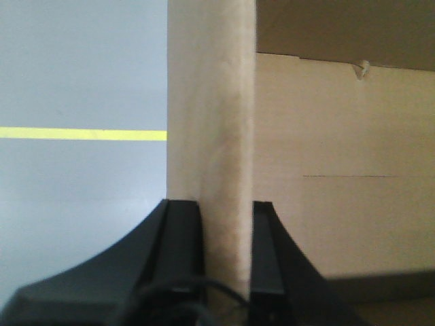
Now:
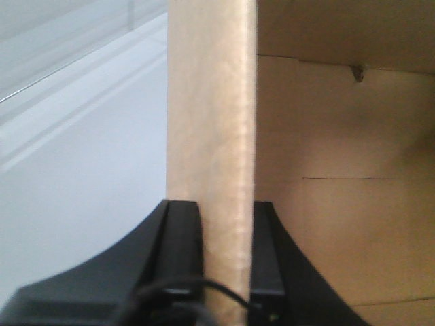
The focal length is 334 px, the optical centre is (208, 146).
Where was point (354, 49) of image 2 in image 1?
[353, 46]
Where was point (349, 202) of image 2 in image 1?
[348, 199]
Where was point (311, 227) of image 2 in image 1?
[310, 224]
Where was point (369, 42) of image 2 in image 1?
[368, 39]
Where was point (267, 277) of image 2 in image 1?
on the gripper
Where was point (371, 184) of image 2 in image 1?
[370, 181]
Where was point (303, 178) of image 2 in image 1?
[302, 175]
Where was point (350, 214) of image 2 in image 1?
[349, 211]
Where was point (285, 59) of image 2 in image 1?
[284, 56]
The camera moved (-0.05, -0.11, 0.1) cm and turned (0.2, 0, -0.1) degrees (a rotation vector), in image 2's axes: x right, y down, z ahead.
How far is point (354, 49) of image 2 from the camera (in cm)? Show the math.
Match in image 1: (353, 46)
Lens distortion: small
With the camera's turn undone = (353, 46) rotated by (-0.2, 0, 0.1) degrees = (353, 48)
Parallax in x = 353 - 354 = -1 px, too small to triangulate
Estimated depth ~ 33.8 cm
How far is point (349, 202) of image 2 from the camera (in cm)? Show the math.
Match in image 1: (348, 199)
Lens distortion: small
With the camera's turn undone = (348, 199) rotated by (-0.2, 0, 0.1) degrees = (348, 200)
Parallax in y = 200 - 202 = -2 px, too small to triangulate
Estimated depth ~ 35.7 cm
